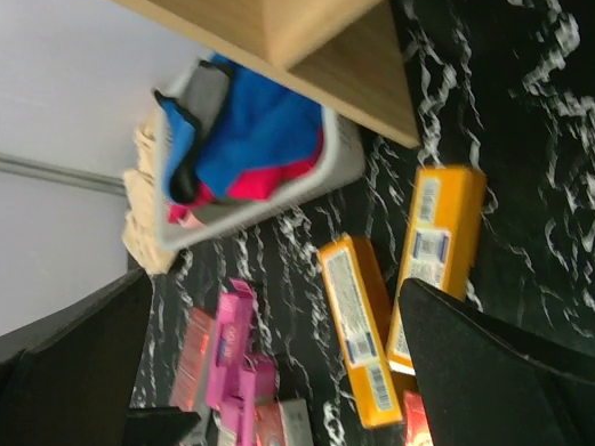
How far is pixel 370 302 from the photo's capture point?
449 mm

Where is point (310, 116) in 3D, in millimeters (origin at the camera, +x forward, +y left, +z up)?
(456, -12, 107)

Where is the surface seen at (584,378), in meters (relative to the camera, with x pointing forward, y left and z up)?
(0.069, -0.043, -0.024)

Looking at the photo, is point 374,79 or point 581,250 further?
point 374,79

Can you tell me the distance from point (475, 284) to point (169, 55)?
0.515m

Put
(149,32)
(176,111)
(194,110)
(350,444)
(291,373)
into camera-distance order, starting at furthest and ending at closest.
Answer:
1. (176,111)
2. (149,32)
3. (291,373)
4. (194,110)
5. (350,444)

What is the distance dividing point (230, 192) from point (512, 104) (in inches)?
11.19

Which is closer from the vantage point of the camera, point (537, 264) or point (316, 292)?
point (537, 264)

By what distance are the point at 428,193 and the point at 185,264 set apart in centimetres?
48.9

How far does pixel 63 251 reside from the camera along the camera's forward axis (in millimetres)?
911

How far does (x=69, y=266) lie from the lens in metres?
0.911

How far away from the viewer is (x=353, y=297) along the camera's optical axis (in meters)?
0.459

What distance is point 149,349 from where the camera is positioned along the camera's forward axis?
819 millimetres

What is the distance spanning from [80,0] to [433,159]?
460 millimetres

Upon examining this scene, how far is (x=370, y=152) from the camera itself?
52.6 cm

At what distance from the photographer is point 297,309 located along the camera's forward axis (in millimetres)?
569

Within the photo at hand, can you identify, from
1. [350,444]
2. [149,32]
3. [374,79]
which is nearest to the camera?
[374,79]

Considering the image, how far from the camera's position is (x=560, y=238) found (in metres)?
0.374

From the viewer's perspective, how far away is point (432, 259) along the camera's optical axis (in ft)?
1.328

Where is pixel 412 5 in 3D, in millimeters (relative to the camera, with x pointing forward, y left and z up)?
(516, -131, 249)

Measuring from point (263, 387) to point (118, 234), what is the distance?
2.016ft

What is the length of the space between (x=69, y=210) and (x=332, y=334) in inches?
27.57

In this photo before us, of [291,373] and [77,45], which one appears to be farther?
[77,45]
